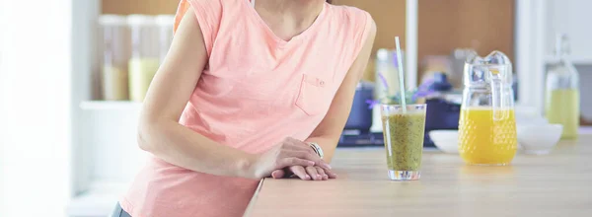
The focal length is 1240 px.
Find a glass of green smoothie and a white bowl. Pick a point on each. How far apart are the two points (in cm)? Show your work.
Glass of green smoothie: pixel (404, 139), depth: about 232.0 cm
White bowl: pixel (539, 137), depth: about 286.0 cm
Offset in the image plane: about 35.8 cm
Depth offset = 286.0 - 232.0 = 54.0 cm
Total distance = sqrt(offset in the image plane^2 + depth offset^2) = sqrt(35.8^2 + 54.0^2) = 64.8 cm
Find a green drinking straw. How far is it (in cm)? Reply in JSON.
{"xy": [401, 76], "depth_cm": 230.5}
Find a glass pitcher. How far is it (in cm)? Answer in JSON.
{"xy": [487, 111], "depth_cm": 259.8}
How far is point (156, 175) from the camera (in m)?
2.663
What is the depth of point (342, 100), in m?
2.801
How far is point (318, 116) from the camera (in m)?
2.727
